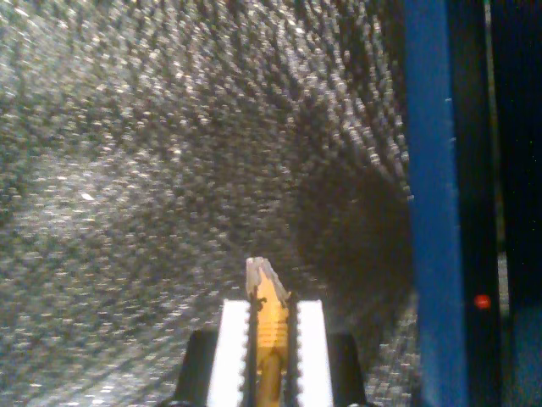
Can you estimate how far the spot at pixel (x=159, y=257) is from the spot at pixel (x=459, y=19), in centimetres? Round it. Don't use digits.
=> Thirty centimetres.
How far away from the viewer does the spot at pixel (x=459, y=19) sit, in centimetres? Round it. Don't use digits.
=> Forty-two centimetres.
depth check: the spot at pixel (x=154, y=383) vs the spot at pixel (x=372, y=18), which is farther
=> The spot at pixel (x=372, y=18).
What's the camera-distance offset of the spot at pixel (x=428, y=241) beyond the spot at pixel (x=227, y=164), in centimetres? Round it. Don't use digits.
=> Eight centimetres.
What's the depth of the spot at pixel (x=159, y=257) in this frame, in centimetres? Round it. Don't use digits.
=> Thirty centimetres.
At what distance from the camera does the spot at pixel (x=133, y=228) appear, in centimetres? Round it. Don't use digits.
=> Twenty-nine centimetres.
Not the pixel distance, the real one: how far is the spot at pixel (x=372, y=18) from the spot at pixel (x=154, y=383), in centimetres? Round it. Don't use digits.
=> Twenty-eight centimetres.
What distance is there between the spot at pixel (x=227, y=164) and the spot at pixel (x=133, y=228), in centimetres? Round it. Don't use digits.
=> Seven centimetres.
